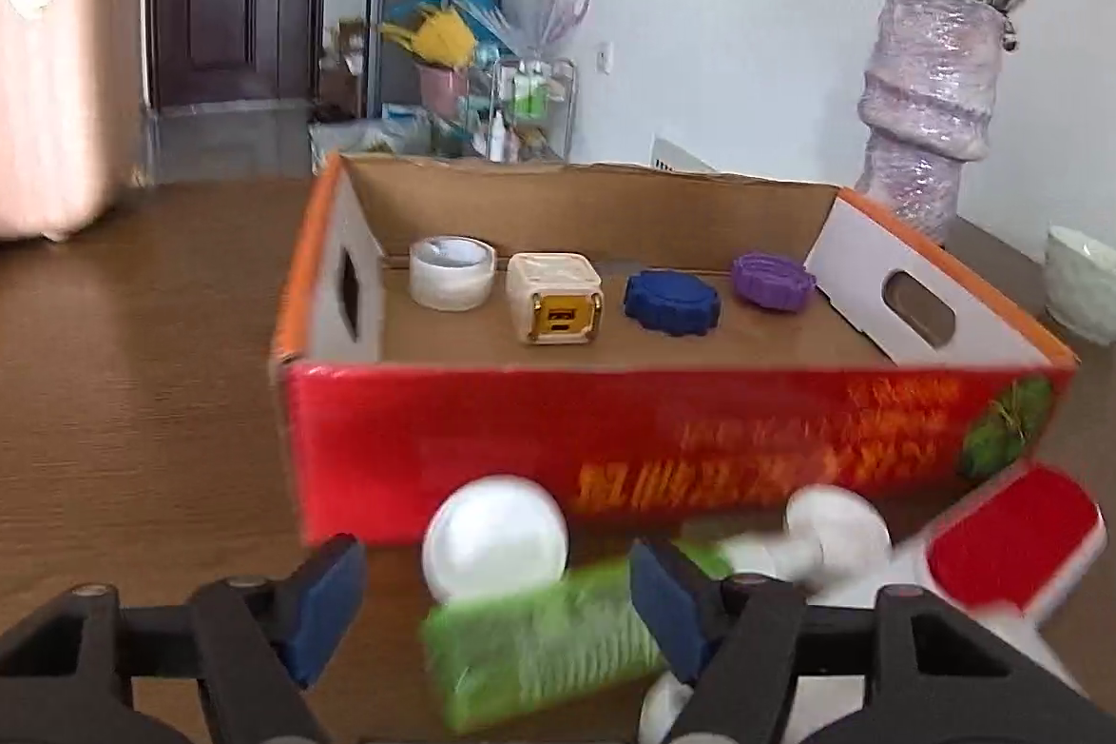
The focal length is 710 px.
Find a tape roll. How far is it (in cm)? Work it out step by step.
Position in the image: (452, 272)
Edge pixels: (409, 273), (495, 275)
Span in the image = sqrt((495 - 409)**2 + (275 - 273)**2) = 86 px
Physical span ~ 4.4 cm
Distance = focal length * physical span / span in the image = 710 * 4.4 / 86 = 36.3 cm
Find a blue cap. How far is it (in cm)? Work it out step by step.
Position in the image: (670, 301)
Edge pixels: (625, 293), (721, 312)
Span in the image = sqrt((721 - 625)**2 + (312 - 293)**2) = 98 px
Physical span ~ 5.3 cm
Distance = focal length * physical span / span in the image = 710 * 5.3 / 98 = 38.4 cm
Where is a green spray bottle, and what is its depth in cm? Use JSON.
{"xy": [552, 641], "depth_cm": 16.9}
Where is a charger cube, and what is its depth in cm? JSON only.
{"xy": [554, 298], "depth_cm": 33.3}
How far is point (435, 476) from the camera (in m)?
0.211
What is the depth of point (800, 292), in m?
0.389
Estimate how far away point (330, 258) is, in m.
0.271
